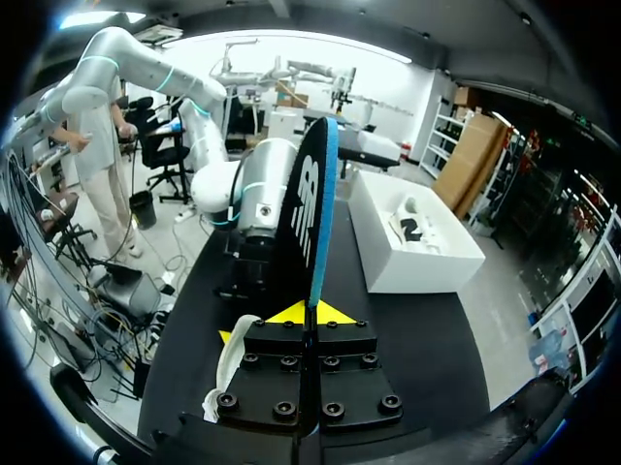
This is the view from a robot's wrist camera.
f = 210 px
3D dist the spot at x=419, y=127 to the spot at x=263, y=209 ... 491.9 cm
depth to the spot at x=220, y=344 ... 29.3 cm
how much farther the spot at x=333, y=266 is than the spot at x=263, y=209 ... 17.6 cm
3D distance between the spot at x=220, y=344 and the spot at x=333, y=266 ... 31.1 cm
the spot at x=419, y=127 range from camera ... 383.4 cm
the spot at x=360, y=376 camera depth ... 6.0 cm
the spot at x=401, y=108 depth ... 367.1 cm
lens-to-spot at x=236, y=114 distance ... 345.3 cm
